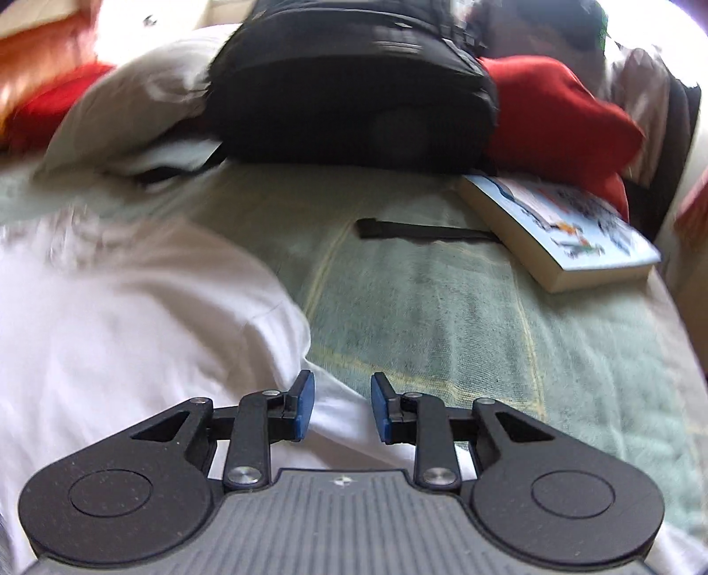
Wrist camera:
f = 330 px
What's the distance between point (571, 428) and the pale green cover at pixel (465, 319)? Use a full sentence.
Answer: The distance from point (571, 428) to the pale green cover at pixel (465, 319) is 0.10 m.
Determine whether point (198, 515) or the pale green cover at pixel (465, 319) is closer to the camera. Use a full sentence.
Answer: Between the pale green cover at pixel (465, 319) and point (198, 515), the nearer to the camera turns out to be point (198, 515).
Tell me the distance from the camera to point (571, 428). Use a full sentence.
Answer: As far as I can tell, point (571, 428) is 0.15 m from the camera.
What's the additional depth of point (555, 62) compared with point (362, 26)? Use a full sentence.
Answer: With point (362, 26) set to zero depth, point (555, 62) sits at 0.15 m.
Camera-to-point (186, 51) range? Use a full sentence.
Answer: Point (186, 51) is at a depth of 0.43 m.
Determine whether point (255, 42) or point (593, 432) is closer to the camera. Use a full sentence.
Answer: Between point (255, 42) and point (593, 432), the one that comes first in depth is point (593, 432).
